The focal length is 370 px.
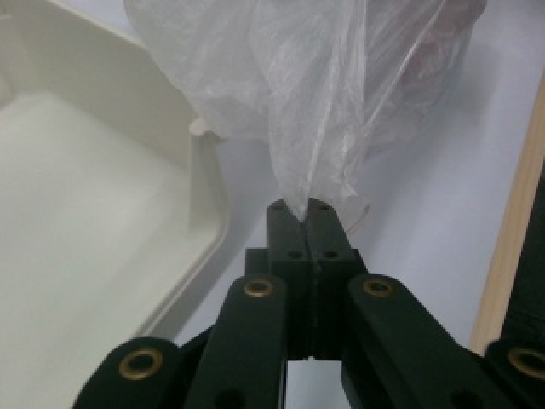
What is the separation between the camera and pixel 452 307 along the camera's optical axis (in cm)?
20.8

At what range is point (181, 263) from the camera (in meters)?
0.205

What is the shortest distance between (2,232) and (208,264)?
0.119 m

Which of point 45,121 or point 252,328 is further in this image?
point 45,121

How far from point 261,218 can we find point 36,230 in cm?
13.0

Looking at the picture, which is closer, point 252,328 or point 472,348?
point 252,328

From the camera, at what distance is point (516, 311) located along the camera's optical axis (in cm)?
28.9

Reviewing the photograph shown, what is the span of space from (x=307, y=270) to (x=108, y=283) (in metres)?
0.151

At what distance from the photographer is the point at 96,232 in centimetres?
21.0

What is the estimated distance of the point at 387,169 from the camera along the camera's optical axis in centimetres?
25.7

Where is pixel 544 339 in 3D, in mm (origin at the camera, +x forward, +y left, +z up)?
(278, -202, -101)

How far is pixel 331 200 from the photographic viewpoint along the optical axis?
0.404 feet

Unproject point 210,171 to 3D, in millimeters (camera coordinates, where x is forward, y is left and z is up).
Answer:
(168, 29, 15)

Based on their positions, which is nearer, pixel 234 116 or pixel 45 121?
pixel 234 116

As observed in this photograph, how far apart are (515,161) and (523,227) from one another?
4.9 centimetres

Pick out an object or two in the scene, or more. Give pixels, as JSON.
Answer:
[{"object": "film", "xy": [310, 109]}]

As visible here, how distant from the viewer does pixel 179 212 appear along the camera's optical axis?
0.727 feet

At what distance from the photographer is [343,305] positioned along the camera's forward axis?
0.080 m
